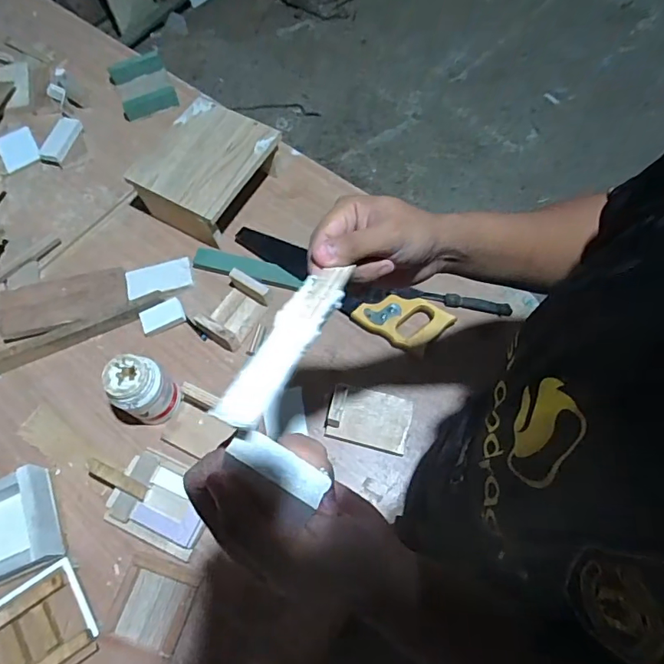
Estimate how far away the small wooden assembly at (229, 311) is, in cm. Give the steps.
Edges: (256, 280), (209, 338)
Physical span: about 12.9 cm
Apparent span = sqrt((256 - 209)^2 + (338 - 280)^2) = 75 px
Focal length: about 480 px
Depth = focal length * physical span / apparent span = 480 * 12.9 / 75 = 82.6 cm
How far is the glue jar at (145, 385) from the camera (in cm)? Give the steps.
Edges: (103, 389), (178, 389)
Physical span: about 11.4 cm
Apparent span = 178 - 103 = 75 px
Depth = focal length * physical span / apparent span = 480 * 11.4 / 75 = 73.0 cm
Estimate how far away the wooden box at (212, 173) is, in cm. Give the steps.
Edges: (236, 112), (162, 222)
Physical span: about 25.0 cm
Apparent span = sqrt((236 - 162)^2 + (222 - 112)^2) = 133 px
Depth = focal length * physical span / apparent span = 480 * 25.0 / 133 = 90.2 cm
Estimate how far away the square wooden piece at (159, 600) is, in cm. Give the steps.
Edges: (171, 561), (138, 648)
Physical span: about 12.7 cm
Apparent span = sqrt((171 - 138)^2 + (648 - 561)^2) = 93 px
Depth = focal length * physical span / apparent span = 480 * 12.7 / 93 = 65.5 cm
